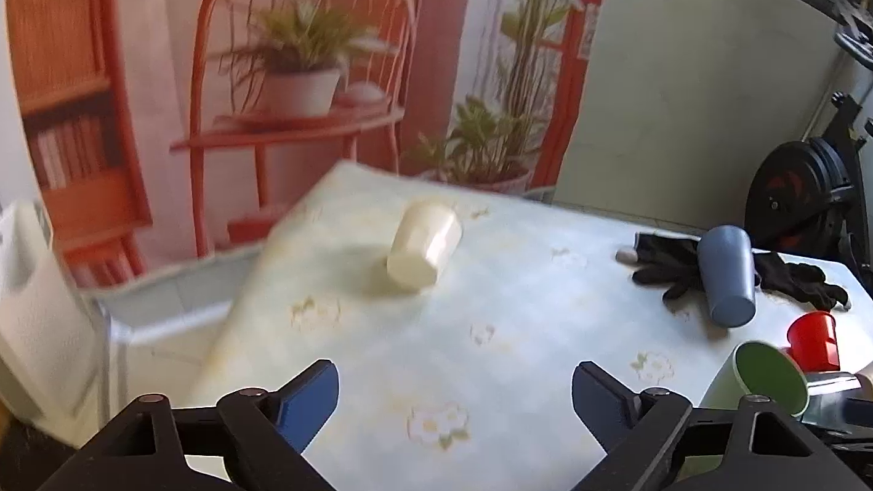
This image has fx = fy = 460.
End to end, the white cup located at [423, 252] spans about 8.9 cm.
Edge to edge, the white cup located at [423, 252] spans 5.3 cm.
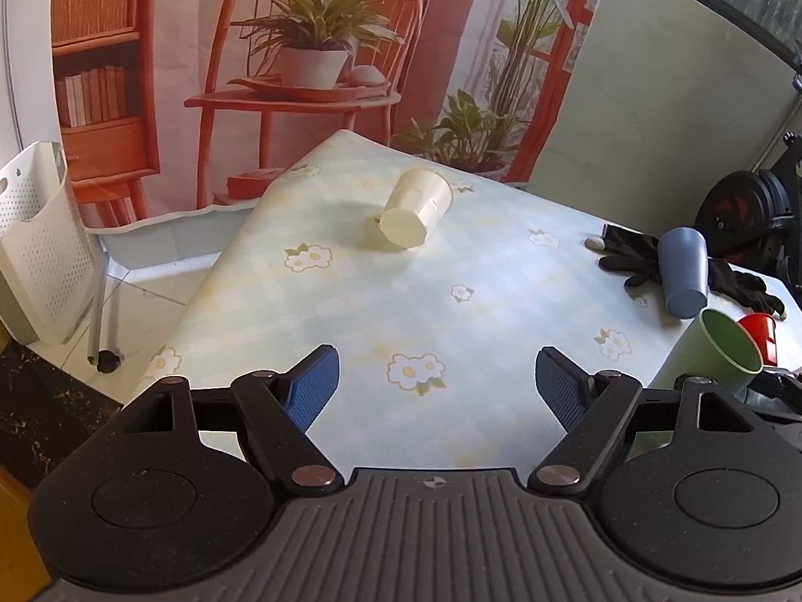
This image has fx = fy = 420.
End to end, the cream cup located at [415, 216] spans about 8.3 cm.
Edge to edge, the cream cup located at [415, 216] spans 5.3 cm.
